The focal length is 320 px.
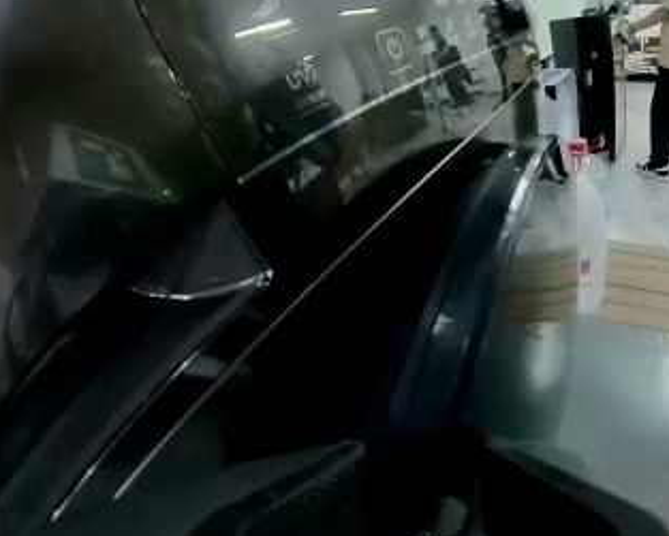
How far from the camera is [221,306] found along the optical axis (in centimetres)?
10.0

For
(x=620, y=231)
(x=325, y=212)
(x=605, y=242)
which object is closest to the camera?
(x=325, y=212)

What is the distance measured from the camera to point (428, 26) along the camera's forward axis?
0.137 m

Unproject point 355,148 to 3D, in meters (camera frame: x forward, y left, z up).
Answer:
(0.123, -0.007, 0.047)

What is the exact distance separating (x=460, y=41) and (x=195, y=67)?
6.00 inches

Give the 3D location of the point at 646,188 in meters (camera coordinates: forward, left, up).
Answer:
(1.366, -1.858, 0.542)

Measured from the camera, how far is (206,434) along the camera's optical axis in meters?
0.101

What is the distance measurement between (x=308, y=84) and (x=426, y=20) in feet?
0.277

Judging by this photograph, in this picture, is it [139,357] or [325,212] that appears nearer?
[139,357]

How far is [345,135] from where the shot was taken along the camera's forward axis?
11.9 cm

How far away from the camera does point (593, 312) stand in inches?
32.79

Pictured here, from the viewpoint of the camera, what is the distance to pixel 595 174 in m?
0.959

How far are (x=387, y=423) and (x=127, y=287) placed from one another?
3.40 inches

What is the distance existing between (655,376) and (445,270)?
100.6 centimetres

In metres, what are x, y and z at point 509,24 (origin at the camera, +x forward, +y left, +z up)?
(0.203, -0.128, 0.204)

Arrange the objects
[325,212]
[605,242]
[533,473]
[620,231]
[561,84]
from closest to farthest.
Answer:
1. [533,473]
2. [325,212]
3. [605,242]
4. [561,84]
5. [620,231]

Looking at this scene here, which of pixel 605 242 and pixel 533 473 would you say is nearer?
pixel 533 473

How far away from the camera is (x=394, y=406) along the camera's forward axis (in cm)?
9.9

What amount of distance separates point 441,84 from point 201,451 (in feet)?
0.631

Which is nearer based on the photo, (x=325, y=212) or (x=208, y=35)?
(x=208, y=35)

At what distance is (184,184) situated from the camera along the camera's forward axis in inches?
3.50

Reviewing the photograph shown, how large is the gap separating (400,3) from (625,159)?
270.6cm

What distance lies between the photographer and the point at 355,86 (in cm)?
11.8
